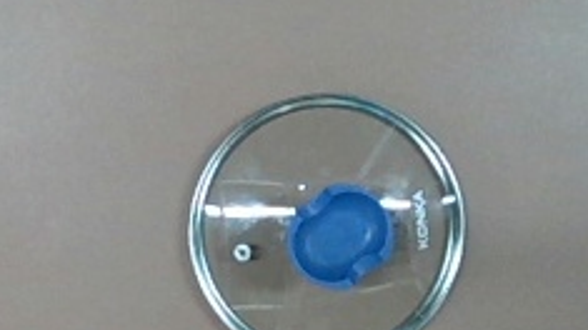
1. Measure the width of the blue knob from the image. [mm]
58
